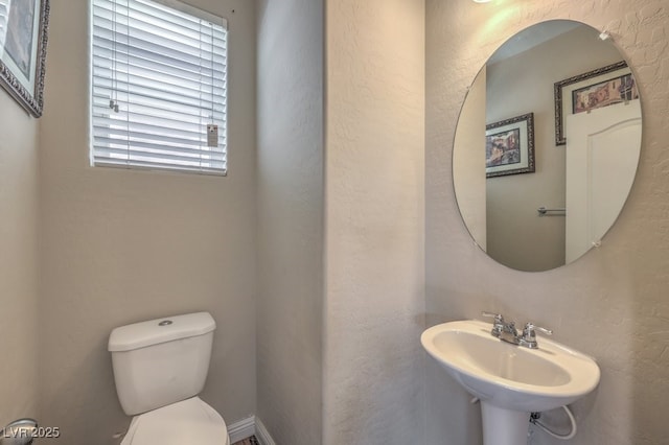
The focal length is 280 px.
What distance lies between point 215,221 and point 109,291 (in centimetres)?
57

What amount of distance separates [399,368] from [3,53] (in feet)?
5.65

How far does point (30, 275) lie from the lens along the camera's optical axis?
1069 mm

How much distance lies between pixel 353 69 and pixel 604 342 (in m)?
1.23

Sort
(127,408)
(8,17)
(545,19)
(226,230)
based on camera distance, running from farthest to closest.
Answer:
(226,230)
(127,408)
(545,19)
(8,17)

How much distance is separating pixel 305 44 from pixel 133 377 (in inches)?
61.1

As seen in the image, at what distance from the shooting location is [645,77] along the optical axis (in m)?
0.76

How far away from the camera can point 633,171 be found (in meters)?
0.77

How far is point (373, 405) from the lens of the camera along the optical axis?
115 cm

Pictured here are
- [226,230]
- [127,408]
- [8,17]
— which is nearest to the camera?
[8,17]

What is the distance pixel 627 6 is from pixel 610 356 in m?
1.00

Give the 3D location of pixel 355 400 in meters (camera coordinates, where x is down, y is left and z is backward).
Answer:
(0.71, -0.08, -1.09)

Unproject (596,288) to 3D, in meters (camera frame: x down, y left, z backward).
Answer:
(0.20, -0.79, -0.84)

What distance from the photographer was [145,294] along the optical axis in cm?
138

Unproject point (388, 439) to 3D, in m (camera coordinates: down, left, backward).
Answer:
(0.94, -0.23, -1.20)

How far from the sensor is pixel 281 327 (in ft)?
4.47

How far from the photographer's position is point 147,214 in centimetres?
138

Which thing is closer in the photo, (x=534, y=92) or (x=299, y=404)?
(x=534, y=92)

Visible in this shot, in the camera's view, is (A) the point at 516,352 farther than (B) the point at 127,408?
No

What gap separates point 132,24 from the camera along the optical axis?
1.36 metres

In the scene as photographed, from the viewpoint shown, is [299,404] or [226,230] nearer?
[299,404]

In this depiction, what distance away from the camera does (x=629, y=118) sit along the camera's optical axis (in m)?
0.78

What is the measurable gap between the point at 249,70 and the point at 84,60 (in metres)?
0.77
